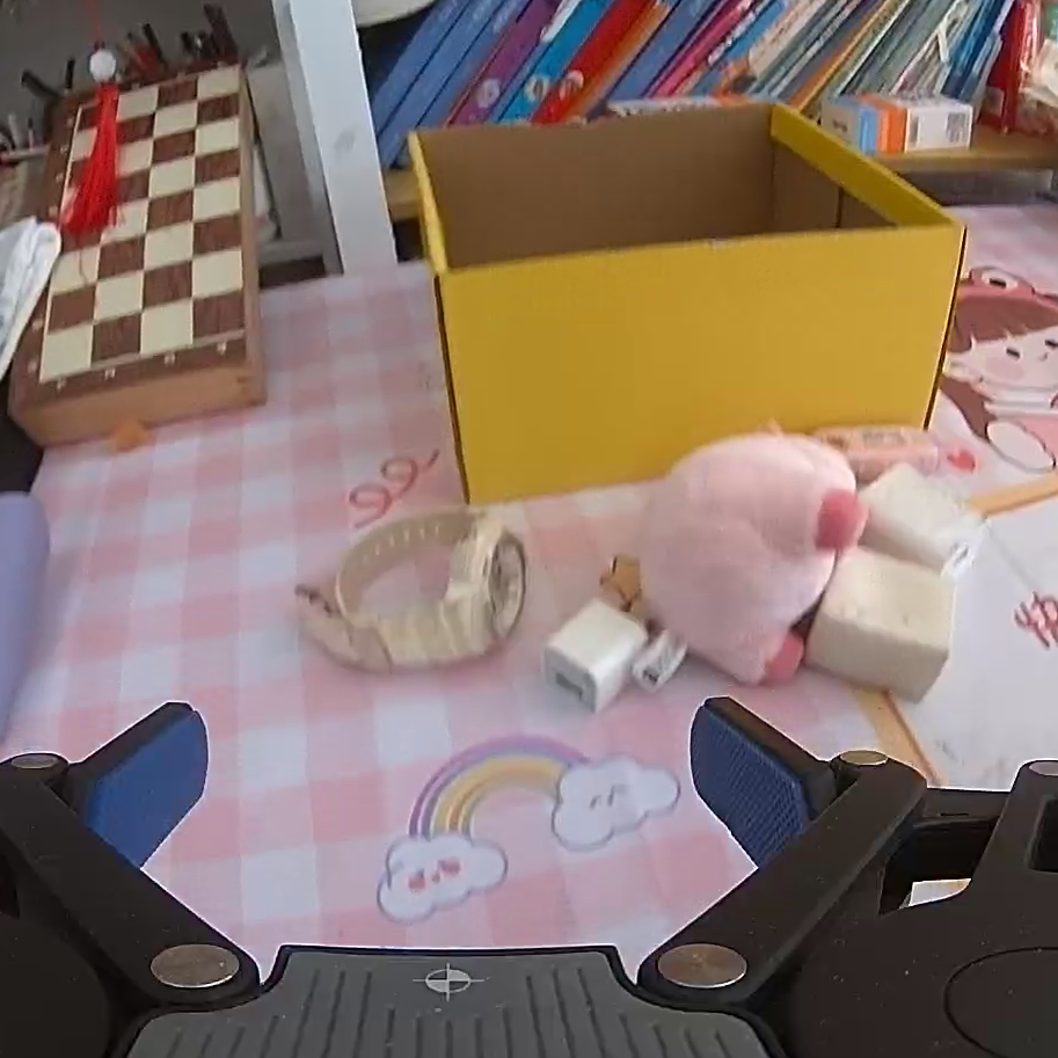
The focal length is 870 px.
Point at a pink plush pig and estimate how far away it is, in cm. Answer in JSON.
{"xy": [739, 561], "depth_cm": 27.5}
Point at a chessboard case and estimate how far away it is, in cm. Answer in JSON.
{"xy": [148, 236], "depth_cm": 49.2}
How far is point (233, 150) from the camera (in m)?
0.521
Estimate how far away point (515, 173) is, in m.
0.507
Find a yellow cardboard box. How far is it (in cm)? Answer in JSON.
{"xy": [693, 352], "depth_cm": 35.5}
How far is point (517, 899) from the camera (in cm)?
25.4
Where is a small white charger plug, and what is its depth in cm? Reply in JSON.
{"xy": [595, 654], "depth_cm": 29.6}
